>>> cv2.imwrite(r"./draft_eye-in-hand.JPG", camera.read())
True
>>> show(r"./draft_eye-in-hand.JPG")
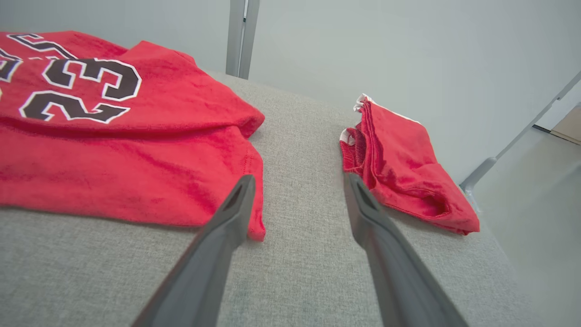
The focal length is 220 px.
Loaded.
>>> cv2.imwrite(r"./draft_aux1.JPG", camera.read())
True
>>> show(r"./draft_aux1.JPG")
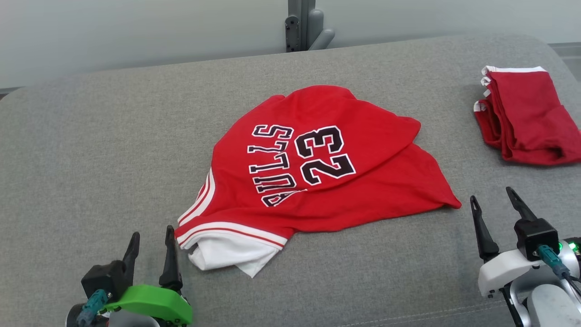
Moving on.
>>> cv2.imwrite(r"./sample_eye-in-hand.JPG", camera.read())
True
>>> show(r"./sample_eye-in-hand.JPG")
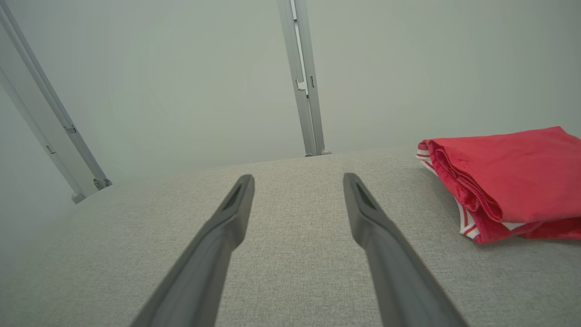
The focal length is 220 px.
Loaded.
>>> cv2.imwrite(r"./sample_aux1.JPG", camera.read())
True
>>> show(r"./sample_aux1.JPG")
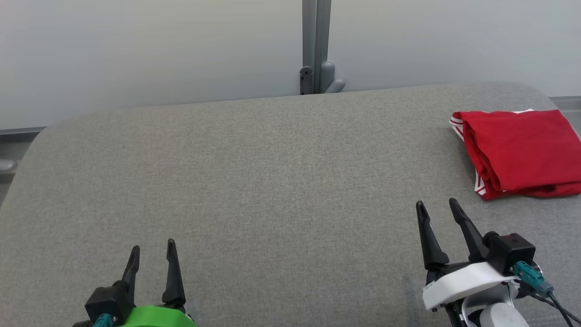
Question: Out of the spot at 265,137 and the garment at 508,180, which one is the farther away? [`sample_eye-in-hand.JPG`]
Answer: the spot at 265,137

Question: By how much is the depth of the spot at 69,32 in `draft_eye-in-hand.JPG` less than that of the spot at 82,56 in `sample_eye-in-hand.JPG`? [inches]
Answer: 17.1 inches

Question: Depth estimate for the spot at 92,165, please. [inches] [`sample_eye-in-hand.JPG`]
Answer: 36.6 inches

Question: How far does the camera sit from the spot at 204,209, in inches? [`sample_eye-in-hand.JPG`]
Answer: 14.7 inches

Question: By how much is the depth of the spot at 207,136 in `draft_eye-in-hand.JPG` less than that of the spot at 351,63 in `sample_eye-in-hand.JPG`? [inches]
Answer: 15.3 inches

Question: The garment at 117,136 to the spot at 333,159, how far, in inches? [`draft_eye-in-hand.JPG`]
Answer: 8.9 inches

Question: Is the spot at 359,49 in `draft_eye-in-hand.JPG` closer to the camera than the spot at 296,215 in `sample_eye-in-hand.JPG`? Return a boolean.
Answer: false

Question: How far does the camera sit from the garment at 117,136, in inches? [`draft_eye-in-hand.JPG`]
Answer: 7.7 inches

